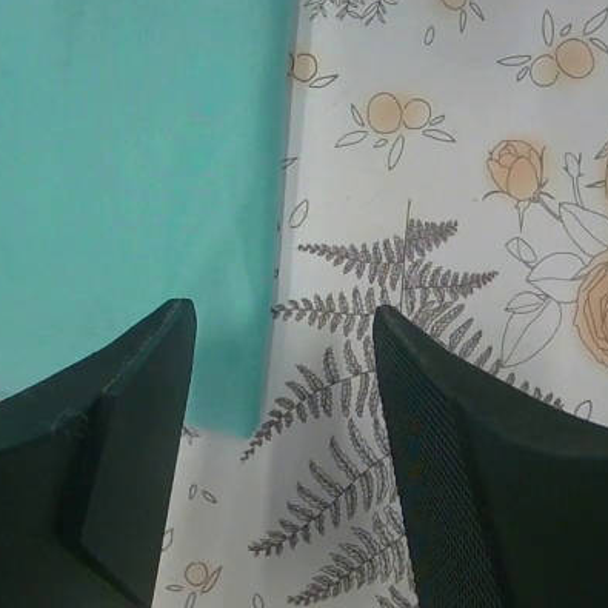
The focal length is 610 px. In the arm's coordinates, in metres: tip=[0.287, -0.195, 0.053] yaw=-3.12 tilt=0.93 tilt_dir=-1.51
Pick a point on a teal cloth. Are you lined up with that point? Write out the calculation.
Teal cloth: at (45, 65)
Going straight down, the gripper lands at: (288, 308)
Error right in the image ≈ -0.080 m
Error up in the image ≈ 0.079 m
Image right, in the arm's axes = (cos(yaw), sin(yaw)) = (cos(-3.12), sin(-3.12)) = (-1.000, -0.022)
Image up, in the arm's axes = (-sin(yaw), cos(yaw)) = (0.022, -1.000)
Move = error right × image right + error up × image up = -0.080 × (-1.000, -0.022) + 0.079 × (0.022, -1.000) = (0.082, -0.077) m
New position = tip + move = (0.287, -0.195) + (0.082, -0.077) = (0.369, -0.272) m
Distance to move = √(0.082² + (-0.077)²) = 0.112 m
Lined up (within 0.02 m)? 0.112 ≥ 0.02, so no
